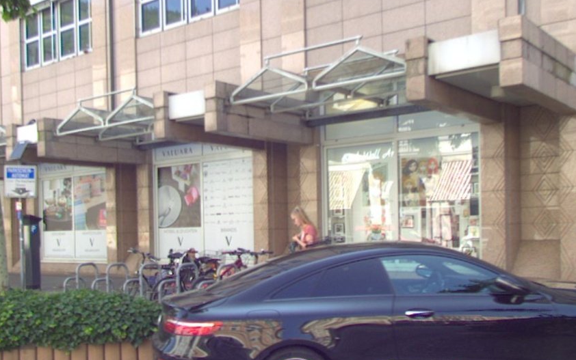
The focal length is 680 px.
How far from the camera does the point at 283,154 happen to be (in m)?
16.4

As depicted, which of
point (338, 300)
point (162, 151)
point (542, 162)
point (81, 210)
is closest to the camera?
point (338, 300)

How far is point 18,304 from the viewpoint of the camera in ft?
25.8

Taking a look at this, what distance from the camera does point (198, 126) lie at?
14.1 metres

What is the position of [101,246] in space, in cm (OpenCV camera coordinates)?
(-548, 190, 1953)

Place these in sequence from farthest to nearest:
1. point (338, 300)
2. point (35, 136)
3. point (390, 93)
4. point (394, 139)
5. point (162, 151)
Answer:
point (162, 151) → point (35, 136) → point (394, 139) → point (390, 93) → point (338, 300)

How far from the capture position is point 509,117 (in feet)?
42.7

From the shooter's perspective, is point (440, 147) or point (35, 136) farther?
point (35, 136)

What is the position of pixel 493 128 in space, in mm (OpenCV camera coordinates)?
(3702, -893, 12955)

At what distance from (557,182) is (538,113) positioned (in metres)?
1.30

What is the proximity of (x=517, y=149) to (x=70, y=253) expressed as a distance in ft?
44.1

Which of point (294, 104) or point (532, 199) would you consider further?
point (294, 104)

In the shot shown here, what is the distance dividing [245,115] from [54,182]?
1024 centimetres

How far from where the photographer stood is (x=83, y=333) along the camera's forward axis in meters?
7.14

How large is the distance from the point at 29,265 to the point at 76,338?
15.5 meters

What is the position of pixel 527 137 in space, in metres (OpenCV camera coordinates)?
(4.44, -0.74, 13.38)

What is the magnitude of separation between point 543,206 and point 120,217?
11.2 meters

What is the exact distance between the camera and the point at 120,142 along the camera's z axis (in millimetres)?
17673

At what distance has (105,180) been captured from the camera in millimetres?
19526

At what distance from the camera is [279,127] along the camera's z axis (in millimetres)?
14253

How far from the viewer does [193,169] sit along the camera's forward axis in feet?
57.6

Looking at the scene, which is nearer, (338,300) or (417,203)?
(338,300)

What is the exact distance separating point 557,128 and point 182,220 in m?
9.18
